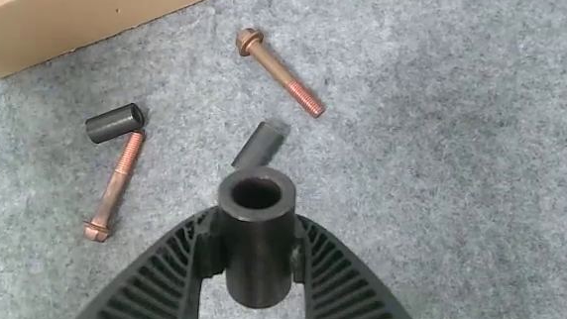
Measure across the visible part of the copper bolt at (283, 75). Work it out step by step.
Actual size ≈ 7.7 cm
Edges: (239, 31), (321, 113)
Apparent size = √((321 - 239)² + (113 - 31)²) = 116 px
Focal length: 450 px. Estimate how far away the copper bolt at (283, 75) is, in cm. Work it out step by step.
Depth = focal length × actual size / apparent size = 450 × 7.7 / 116 = 29.9 cm
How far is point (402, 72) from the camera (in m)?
0.283
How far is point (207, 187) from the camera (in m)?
0.291
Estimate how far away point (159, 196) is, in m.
0.296
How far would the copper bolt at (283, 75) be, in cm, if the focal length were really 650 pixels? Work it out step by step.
Depth = focal length × actual size / apparent size = 650 × 7.7 / 116 = 43.1 cm
